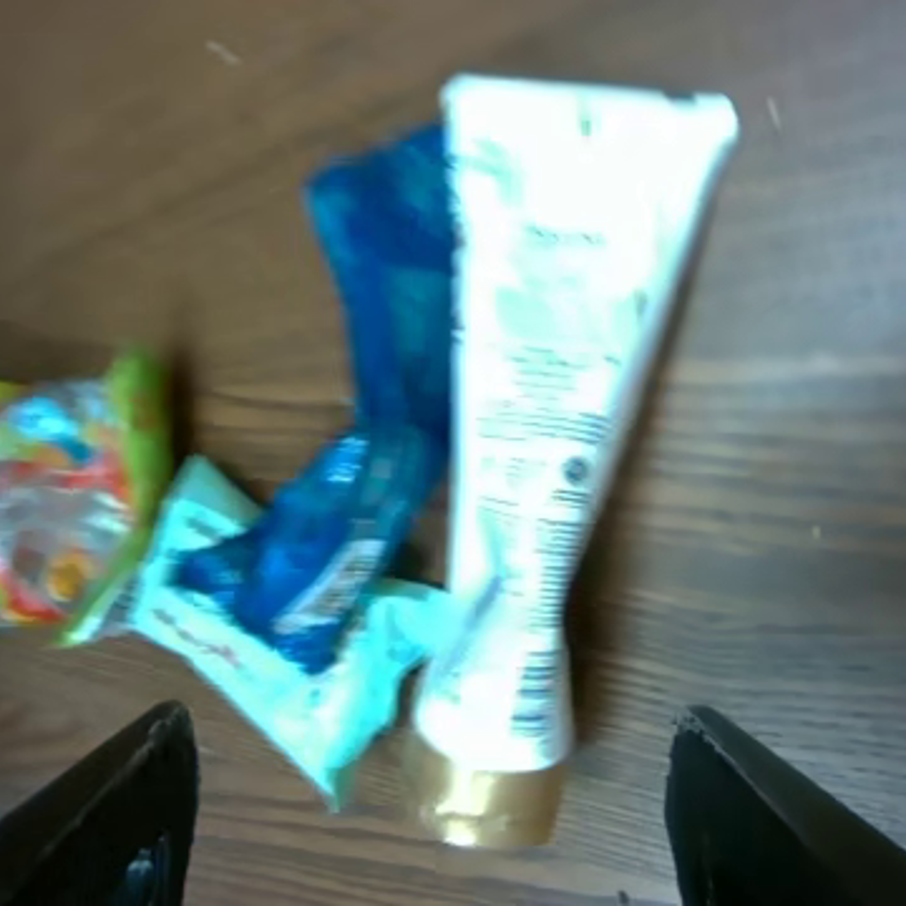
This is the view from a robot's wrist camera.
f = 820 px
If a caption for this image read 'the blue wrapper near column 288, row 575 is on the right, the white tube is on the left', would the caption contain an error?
Yes
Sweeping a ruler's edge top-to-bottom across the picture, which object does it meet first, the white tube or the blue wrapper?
The white tube
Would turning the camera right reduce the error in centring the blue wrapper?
No
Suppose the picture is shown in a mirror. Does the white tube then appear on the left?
Yes
